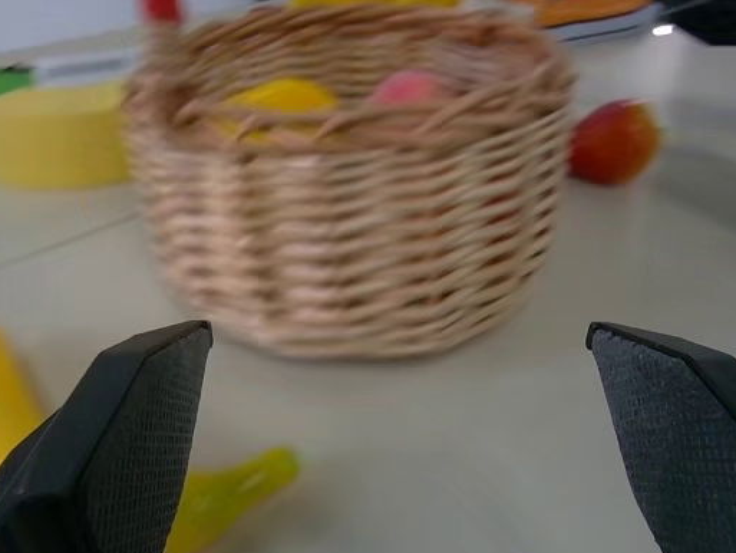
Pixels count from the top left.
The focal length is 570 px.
When pixel column 408, row 342 and the basket near column 350, row 227 are compared by distance to the camera, the closer is the basket near column 350, row 227.
The camera is separated from pixel column 83, row 206 by 34 centimeters.
The distance between the lens and pixel column 261, row 453 is 20 centimeters.
Of pixel column 324, row 211 and pixel column 115, row 497, the one sitting further away is pixel column 324, row 211.
